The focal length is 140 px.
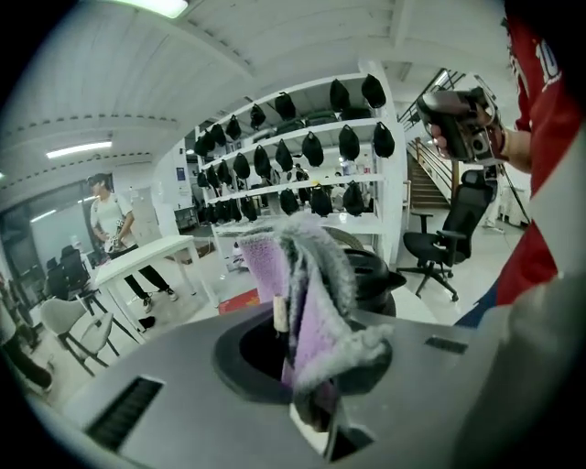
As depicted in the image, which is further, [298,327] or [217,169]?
[217,169]

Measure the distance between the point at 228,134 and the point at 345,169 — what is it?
1270 millimetres

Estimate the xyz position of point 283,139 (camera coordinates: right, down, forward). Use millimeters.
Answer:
(-107, -786, 1030)

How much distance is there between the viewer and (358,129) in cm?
89.3

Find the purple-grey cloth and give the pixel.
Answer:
[309,312]

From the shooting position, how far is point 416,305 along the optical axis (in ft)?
0.924

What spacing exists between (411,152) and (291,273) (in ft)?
22.213

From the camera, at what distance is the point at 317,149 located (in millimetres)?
917

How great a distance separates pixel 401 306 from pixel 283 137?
129.5 cm

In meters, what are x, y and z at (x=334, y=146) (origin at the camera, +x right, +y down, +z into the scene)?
(0.444, -1.004, 1.409)

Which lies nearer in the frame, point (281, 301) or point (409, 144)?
point (281, 301)

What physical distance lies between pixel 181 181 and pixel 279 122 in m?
4.286

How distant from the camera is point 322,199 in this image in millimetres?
1038

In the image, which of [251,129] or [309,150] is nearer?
[309,150]

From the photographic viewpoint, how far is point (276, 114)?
1245 millimetres

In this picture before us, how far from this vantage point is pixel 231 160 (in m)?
1.294

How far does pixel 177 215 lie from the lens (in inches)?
138.63

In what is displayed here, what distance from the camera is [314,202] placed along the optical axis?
1052 mm
